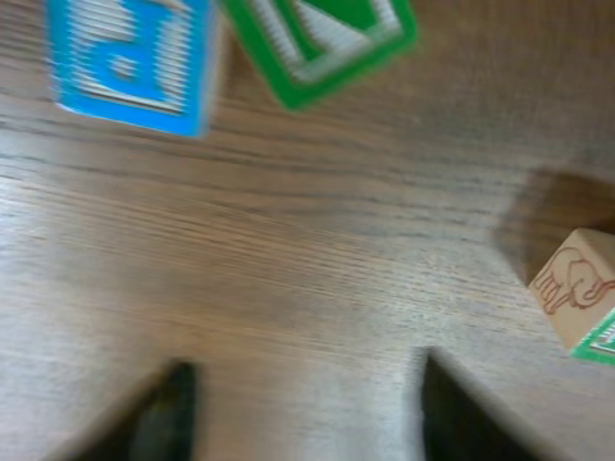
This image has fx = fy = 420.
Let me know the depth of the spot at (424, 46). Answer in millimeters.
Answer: 108 millimeters
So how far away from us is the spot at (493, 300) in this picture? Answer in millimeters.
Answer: 160 millimeters
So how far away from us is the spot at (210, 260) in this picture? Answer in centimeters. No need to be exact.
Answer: 15 centimeters
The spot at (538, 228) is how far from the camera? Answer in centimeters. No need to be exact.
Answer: 14 centimeters
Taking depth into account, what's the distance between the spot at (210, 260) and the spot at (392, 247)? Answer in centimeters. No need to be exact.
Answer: 6 centimeters
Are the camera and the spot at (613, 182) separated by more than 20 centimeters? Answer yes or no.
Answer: No
